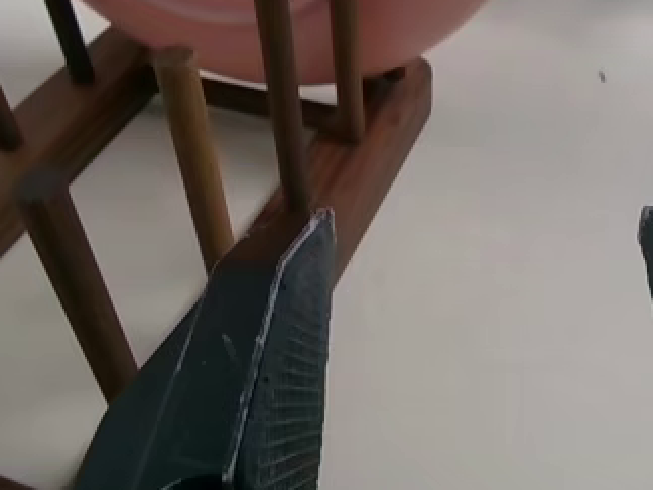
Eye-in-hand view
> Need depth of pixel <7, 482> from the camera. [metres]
0.186 m
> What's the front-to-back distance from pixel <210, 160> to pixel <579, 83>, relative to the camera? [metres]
0.121 m
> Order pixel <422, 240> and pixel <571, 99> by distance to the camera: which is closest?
Pixel <422, 240>
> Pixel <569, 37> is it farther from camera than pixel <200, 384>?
Yes
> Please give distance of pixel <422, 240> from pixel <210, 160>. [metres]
0.091 m
